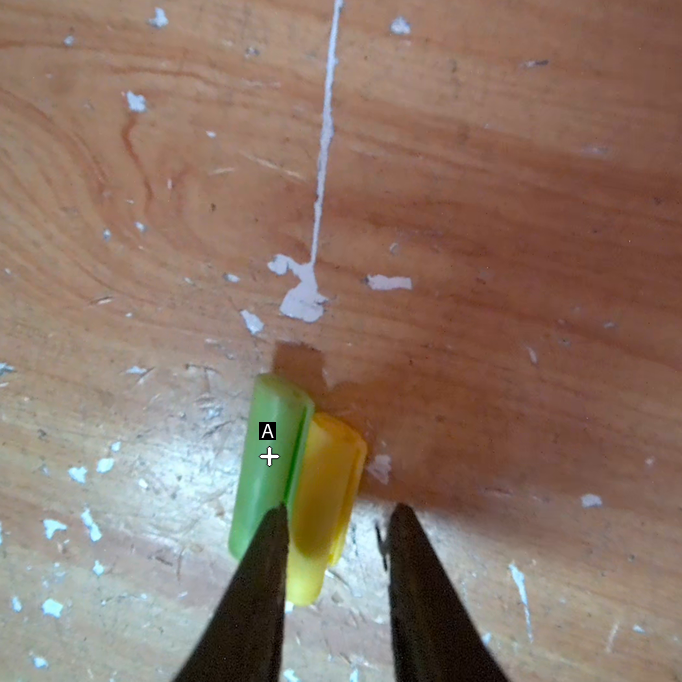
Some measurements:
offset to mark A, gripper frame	Left: 1.5 cm, up: 0.9 cm, forward: 1.1 cm
